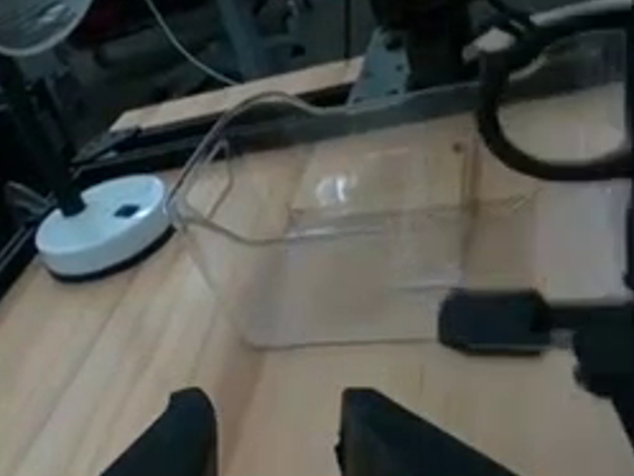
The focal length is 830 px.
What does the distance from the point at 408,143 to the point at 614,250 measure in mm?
230

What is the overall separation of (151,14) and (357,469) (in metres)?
3.187

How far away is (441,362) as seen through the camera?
46.8 centimetres

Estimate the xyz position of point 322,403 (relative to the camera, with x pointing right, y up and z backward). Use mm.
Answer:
(2, -93, -465)

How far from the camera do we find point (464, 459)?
84 millimetres

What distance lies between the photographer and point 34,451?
496 mm

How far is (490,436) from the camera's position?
1.358 feet

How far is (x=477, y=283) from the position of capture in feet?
1.706

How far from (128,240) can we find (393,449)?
0.600m

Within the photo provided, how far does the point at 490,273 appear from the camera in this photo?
52.4 cm

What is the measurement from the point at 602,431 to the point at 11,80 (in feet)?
1.664

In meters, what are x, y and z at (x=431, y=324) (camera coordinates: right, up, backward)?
(0.065, -0.051, -0.499)

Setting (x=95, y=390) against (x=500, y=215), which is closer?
(x=95, y=390)

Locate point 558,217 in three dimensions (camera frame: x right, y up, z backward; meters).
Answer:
(0.150, 0.012, -0.554)

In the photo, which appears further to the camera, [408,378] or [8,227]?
[8,227]

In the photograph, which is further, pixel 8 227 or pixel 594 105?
pixel 8 227

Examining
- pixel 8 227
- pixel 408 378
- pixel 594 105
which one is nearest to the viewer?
pixel 408 378

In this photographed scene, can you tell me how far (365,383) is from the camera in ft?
1.542

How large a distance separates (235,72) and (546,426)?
10.067 ft

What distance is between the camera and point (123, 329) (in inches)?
23.10

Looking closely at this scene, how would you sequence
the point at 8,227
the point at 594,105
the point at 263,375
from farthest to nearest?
the point at 8,227 > the point at 594,105 > the point at 263,375

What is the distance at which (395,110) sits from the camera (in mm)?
704

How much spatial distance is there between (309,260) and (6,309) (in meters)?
0.268
